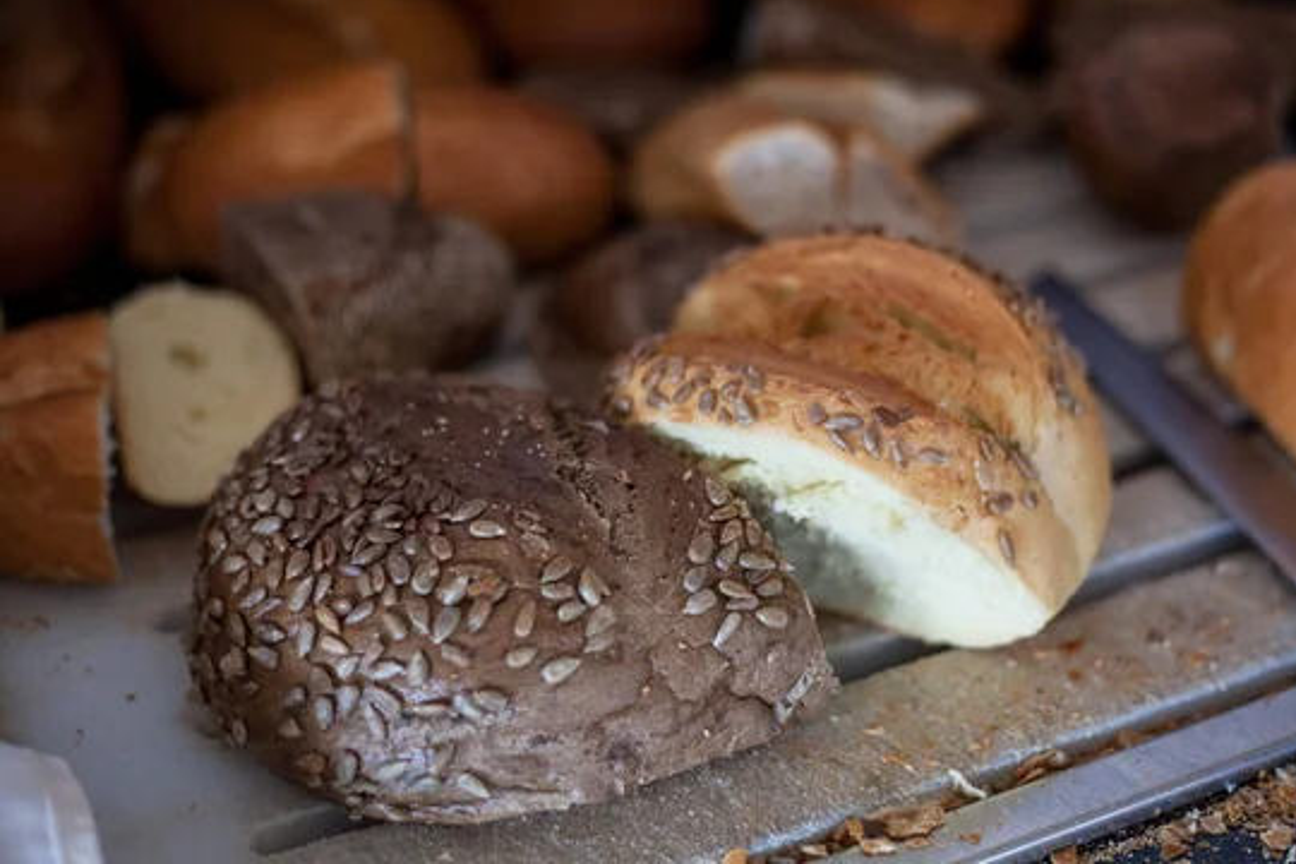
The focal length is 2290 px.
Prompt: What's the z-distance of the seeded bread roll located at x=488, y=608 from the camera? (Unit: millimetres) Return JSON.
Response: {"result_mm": 523}

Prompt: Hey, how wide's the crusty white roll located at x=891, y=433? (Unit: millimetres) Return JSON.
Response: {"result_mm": 120}

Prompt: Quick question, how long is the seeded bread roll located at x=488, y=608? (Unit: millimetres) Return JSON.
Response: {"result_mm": 145}

